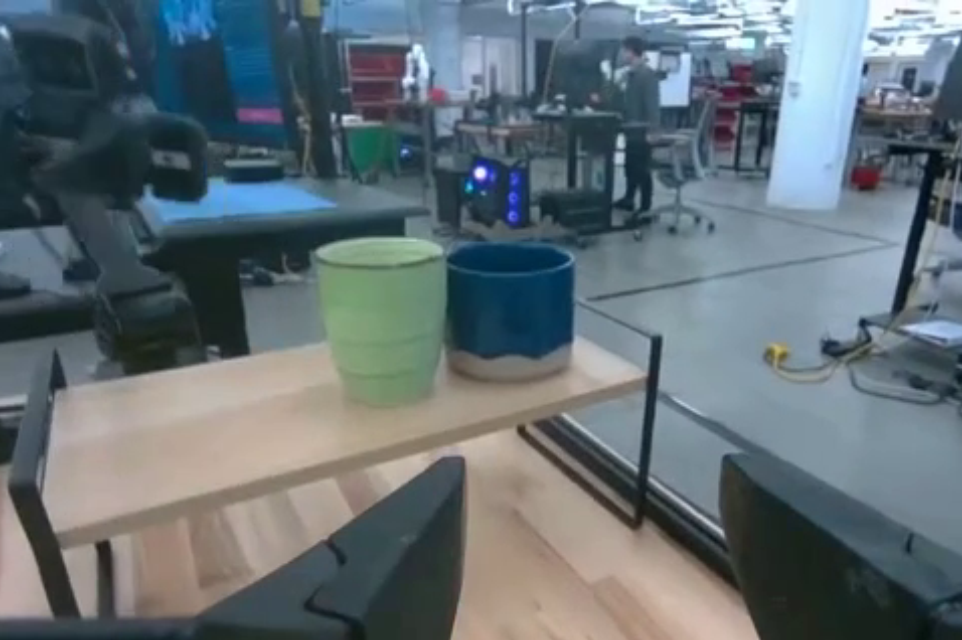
1. Determine the axial distance between the fingertips and the blue mug at (512, 304). [cm]
36
2. Looking at this frame, how far are the fingertips from the green mug at (381, 318) in cm?
34
3. Sighting down the gripper, is the blue mug at (512, 304) within 5 cm of that line? (yes/no)
no
